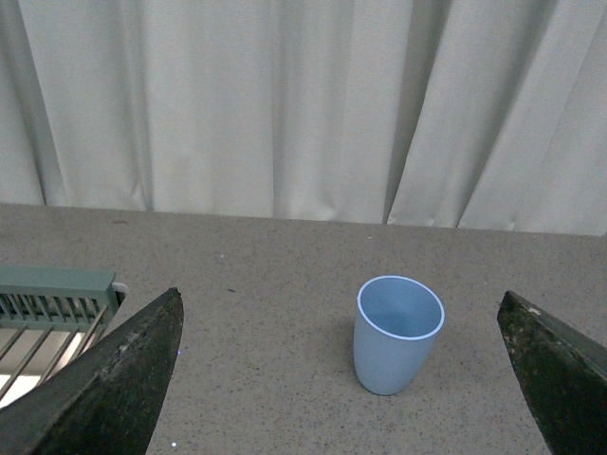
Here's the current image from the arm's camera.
Is the blue cup on the left or right of the gripper as seen in the photo? Return JSON.
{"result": "right"}
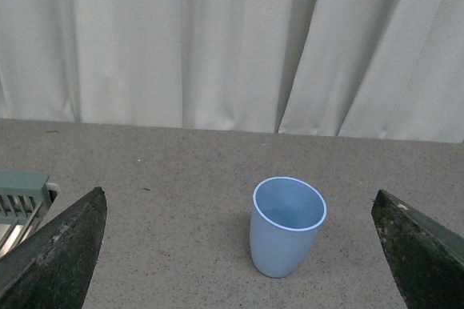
Is the blue cup on the left or right of the gripper as seen in the photo? Return JSON.
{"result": "right"}
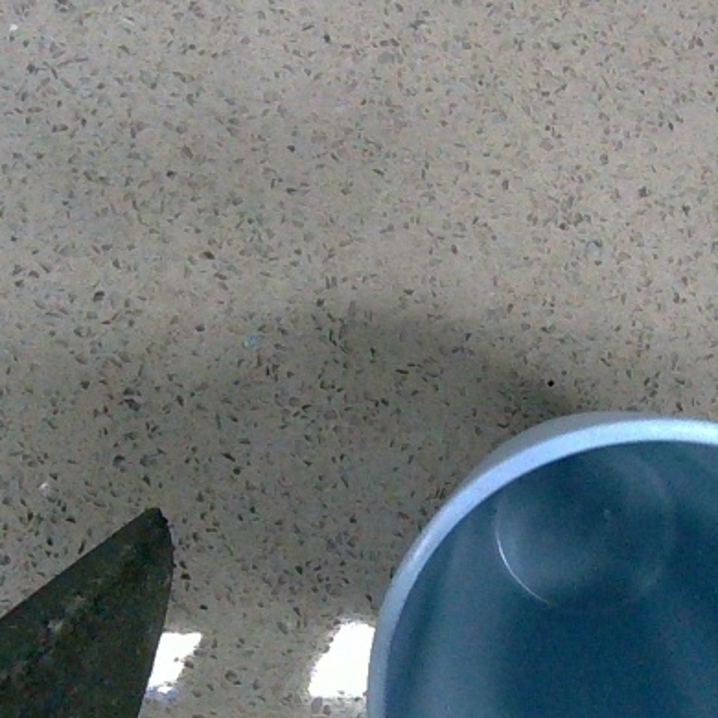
Is the blue cup on the left or right of the gripper as seen in the photo? Return JSON.
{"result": "right"}
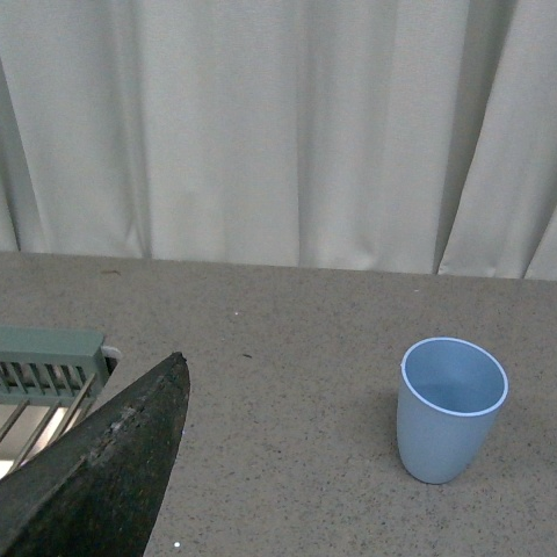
Is the blue cup on the left or right of the gripper as seen in the photo? Return JSON.
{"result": "right"}
